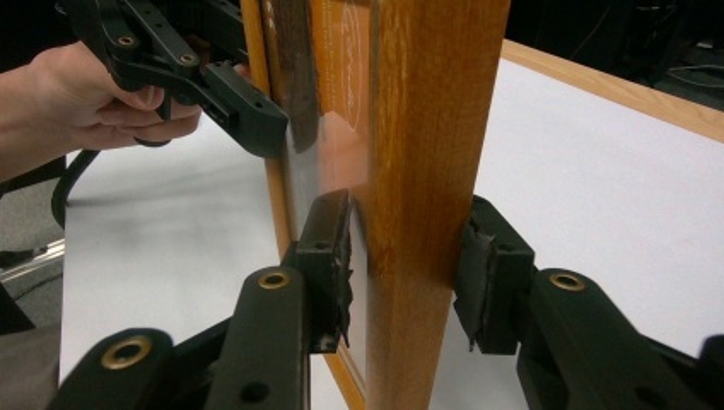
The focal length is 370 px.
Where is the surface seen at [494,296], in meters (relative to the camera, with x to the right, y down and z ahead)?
(0.026, 0.018, 0.074)

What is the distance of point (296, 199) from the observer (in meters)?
0.17

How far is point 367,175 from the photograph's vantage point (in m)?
0.08

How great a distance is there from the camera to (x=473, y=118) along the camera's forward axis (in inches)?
2.74

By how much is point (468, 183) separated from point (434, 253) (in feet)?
0.06

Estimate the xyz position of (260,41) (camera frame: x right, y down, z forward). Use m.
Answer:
(-0.040, -0.065, 0.147)

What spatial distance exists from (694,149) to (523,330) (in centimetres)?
34.6

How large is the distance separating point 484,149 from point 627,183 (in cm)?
11.3

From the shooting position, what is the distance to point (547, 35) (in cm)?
142.1

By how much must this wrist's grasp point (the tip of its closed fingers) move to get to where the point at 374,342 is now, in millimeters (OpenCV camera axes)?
(-6, 27, -21)

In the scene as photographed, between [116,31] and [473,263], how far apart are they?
162 mm

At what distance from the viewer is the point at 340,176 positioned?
95 mm

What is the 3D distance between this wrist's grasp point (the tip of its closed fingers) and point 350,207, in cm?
2.4

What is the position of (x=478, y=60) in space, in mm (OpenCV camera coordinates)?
(20, -25, 64)

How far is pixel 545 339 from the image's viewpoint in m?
0.07

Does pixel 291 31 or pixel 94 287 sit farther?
pixel 94 287

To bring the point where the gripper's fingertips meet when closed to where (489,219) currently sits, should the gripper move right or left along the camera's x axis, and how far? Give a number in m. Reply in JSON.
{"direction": "right", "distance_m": 0.020}

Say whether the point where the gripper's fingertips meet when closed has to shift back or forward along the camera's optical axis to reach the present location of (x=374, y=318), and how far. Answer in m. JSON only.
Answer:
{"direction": "back", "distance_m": 0.024}

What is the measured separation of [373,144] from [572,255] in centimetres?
22.3

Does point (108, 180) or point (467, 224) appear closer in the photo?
point (467, 224)

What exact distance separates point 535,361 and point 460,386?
0.14 metres

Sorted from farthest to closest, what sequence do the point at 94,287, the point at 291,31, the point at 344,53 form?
the point at 94,287
the point at 291,31
the point at 344,53

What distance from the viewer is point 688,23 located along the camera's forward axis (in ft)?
4.20

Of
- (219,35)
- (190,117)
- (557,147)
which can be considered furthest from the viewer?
(557,147)

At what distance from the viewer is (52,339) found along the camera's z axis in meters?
0.28

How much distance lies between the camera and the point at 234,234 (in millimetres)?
290

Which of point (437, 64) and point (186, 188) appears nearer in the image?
point (437, 64)
